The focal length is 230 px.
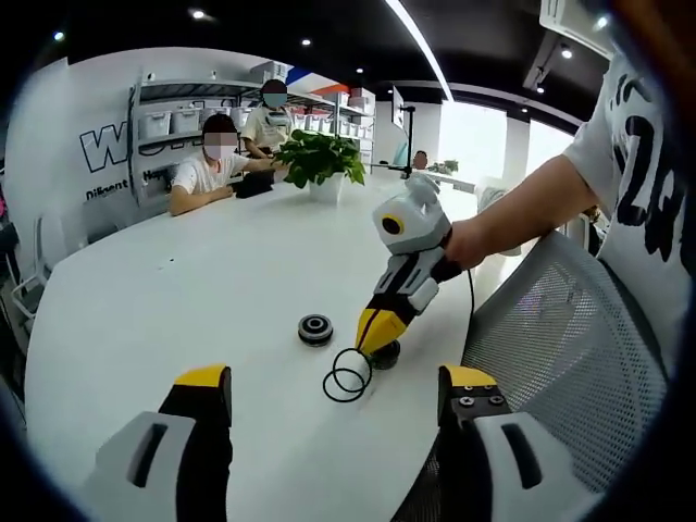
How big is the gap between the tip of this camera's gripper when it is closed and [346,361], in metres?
0.14

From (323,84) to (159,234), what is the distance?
4.24 meters

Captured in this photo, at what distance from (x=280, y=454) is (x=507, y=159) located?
5606 mm

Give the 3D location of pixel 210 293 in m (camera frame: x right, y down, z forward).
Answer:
(-0.231, 0.047, 0.346)

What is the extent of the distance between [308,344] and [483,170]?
533.0 centimetres

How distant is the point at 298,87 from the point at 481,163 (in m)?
3.96

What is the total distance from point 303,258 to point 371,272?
0.14m

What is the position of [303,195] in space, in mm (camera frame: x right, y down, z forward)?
(-194, -331, 1042)

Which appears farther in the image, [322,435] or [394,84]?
[394,84]

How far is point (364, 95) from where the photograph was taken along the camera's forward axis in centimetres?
384.6

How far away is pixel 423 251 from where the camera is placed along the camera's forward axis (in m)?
0.24

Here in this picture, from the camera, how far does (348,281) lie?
405 mm

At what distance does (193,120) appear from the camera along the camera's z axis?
1.46 meters

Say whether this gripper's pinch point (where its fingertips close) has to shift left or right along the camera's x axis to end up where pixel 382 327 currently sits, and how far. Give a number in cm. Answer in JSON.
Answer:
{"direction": "right", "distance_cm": 3.1}

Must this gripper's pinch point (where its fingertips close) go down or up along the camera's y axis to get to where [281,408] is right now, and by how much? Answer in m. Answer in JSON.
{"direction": "down", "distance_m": 0.083}

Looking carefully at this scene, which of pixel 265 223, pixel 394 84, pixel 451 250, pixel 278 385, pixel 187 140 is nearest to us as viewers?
pixel 278 385

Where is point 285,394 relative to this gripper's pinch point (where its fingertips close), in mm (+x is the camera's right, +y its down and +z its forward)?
(-65, 74, 90)

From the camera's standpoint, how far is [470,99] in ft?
11.51

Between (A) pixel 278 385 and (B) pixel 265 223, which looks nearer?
(A) pixel 278 385

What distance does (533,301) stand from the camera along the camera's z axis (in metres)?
0.22

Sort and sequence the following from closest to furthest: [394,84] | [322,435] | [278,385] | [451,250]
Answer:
[322,435]
[278,385]
[451,250]
[394,84]

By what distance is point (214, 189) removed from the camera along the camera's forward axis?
38.48 inches

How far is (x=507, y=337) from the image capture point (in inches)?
9.34

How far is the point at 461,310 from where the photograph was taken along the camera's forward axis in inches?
13.29

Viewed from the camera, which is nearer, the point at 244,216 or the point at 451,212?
the point at 244,216

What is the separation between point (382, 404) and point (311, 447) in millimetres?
84

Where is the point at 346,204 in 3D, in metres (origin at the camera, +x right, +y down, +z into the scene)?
(0.005, -0.241, 0.897)
